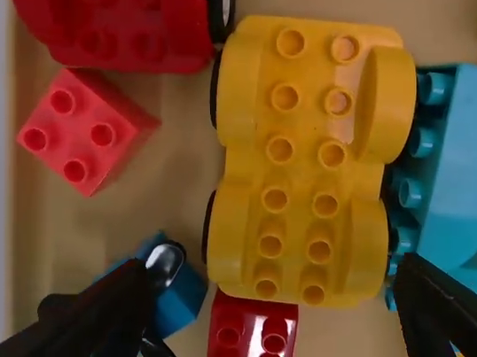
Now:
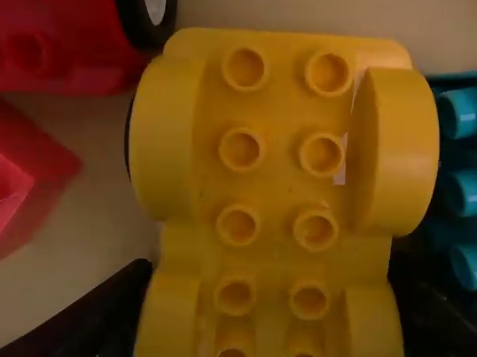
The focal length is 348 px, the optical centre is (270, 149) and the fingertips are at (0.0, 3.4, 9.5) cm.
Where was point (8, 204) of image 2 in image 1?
[119, 145]
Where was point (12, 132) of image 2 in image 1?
[117, 98]
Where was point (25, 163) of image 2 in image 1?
[130, 119]
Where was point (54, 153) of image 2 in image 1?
[143, 115]
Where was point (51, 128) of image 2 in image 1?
[140, 100]
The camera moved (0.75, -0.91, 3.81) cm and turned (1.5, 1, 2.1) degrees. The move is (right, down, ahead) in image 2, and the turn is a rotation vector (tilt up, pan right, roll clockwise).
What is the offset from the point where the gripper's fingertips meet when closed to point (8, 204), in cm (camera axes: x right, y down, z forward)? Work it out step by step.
Same point in image 1: (119, 145)
Lens distortion: small
With the camera's turn undone = (119, 145) rotated by (-1.5, -1, -2.1) degrees = (112, 160)
Disparity in x = 112 - 8 = 104 px
Pixels from centre = 112 - 270 = -158 px
Depth = (focal length × move right - pixels from centre × move ahead) / disparity = (348 × 0.75 - (-158) × 3.81) / 104 = (261 - (-601.98)) / 104 = 862.98 / 104 = 8.3 cm
Right of the camera = (x - centre x) × depth / focal length = (8 - 270) × 8.3 / 348 = -6.2 cm
Down from the camera = (y - centre y) × depth / focal length = (204 - 149) × 8.3 / 348 = 1.3 cm
Offset = (right, down, depth) - fingertips = (-6.2, 1.3, 8.3) - (0.0, 3.4, 9.5) = (-6.2, -2.1, -1.2) cm
Would closing now pinch that exact spot? no
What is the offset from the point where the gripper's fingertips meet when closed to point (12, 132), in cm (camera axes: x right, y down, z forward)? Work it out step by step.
Same point in image 1: (117, 98)
Lens distortion: small
With the camera's turn undone = (117, 98) rotated by (-1.5, -1, -2.1) degrees = (109, 113)
Disparity in x = 109 - 12 = 97 px
Pixels from centre = 109 - 270 = -161 px
Depth = (focal length × move right - pixels from centre × move ahead) / disparity = (348 × 0.75 - (-161) × 3.81) / 97 = (261 - (-613.41)) / 97 = 874.41 / 97 = 9.0 cm
Right of the camera = (x - centre x) × depth / focal length = (12 - 270) × 9.0 / 348 = -6.7 cm
Down from the camera = (y - centre y) × depth / focal length = (132 - 149) × 9.0 / 348 = -0.4 cm
Offset = (right, down, depth) - fingertips = (-6.7, -0.4, 9.0) - (0.0, 3.4, 9.5) = (-6.7, -3.8, -0.5) cm
Would closing now pinch that exact spot? no
